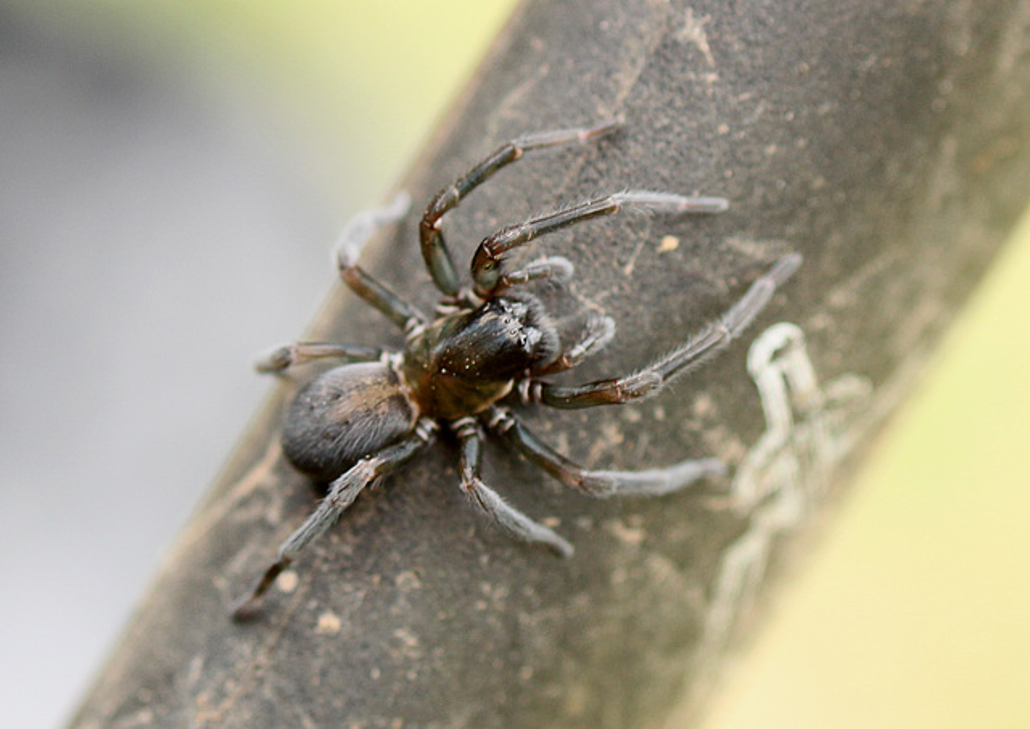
As far as I can tell, the spider seen at (478,364) is 0.068 metres from the camera.
As far as I can tell, the point at (602,440) is 0.056 metres from the camera.
As far as I can tell, the point at (639,116) is 0.055 metres from the camera.
As far as I can tell, the point at (861,32) is 0.054 metres from the camera.
As far as I can tell, the point at (708,470) is 0.057 metres from the camera.
In the real scene, the spider seen at (478,364) and the point at (602,440) are separated by 0.013 metres, point to point.
